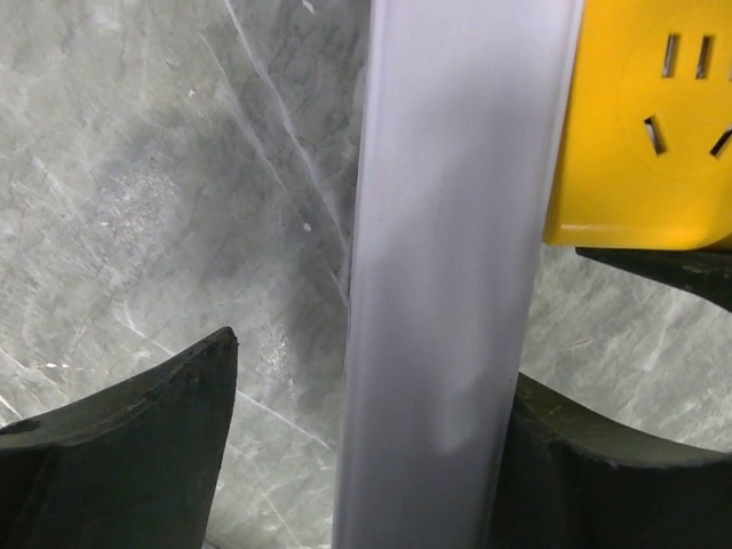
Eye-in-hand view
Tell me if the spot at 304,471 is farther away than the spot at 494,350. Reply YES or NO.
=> YES
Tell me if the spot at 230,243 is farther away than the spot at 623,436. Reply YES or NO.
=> YES
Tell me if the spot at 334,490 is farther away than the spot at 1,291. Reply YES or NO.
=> YES
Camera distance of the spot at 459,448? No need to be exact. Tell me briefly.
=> Close to 85 millimeters.
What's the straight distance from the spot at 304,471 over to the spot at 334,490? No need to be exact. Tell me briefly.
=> approx 18 millimeters
